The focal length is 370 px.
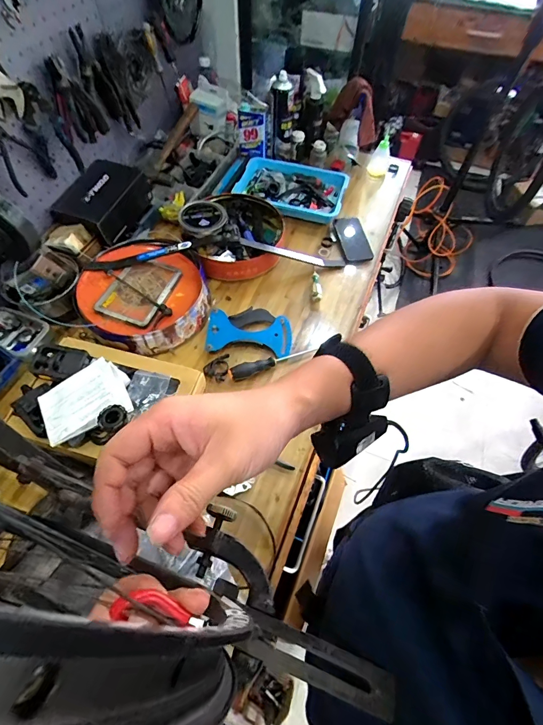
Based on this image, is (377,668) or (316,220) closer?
(377,668)

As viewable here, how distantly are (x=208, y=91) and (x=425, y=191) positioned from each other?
1.43m

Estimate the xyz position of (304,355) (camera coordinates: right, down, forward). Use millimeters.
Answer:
(75, -17, 853)

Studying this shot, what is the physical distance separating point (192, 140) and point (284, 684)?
1.71 meters

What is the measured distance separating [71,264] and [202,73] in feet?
2.51

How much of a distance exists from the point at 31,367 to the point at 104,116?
2.101 ft

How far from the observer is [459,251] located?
2.31 meters

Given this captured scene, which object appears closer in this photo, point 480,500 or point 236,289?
point 480,500

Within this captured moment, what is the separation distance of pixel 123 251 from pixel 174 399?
795mm

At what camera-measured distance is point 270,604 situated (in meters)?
0.30

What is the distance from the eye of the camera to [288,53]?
102.8 cm

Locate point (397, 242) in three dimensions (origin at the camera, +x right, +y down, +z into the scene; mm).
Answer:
(732, -698, 2155)

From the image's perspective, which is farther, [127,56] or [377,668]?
[127,56]

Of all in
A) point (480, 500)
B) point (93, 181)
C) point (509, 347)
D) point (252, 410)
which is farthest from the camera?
point (93, 181)

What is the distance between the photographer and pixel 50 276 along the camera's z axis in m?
0.82

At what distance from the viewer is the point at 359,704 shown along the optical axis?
0.27 metres

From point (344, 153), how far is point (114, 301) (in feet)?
3.20

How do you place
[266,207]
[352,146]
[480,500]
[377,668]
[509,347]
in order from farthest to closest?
1. [352,146]
2. [266,207]
3. [509,347]
4. [480,500]
5. [377,668]

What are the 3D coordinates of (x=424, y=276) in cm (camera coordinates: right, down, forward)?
(89.5, -50.3, 216.9)

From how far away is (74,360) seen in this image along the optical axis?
74.2 cm

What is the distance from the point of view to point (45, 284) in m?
0.83

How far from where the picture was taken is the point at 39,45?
29.24 inches

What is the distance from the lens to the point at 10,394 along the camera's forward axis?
2.587 ft
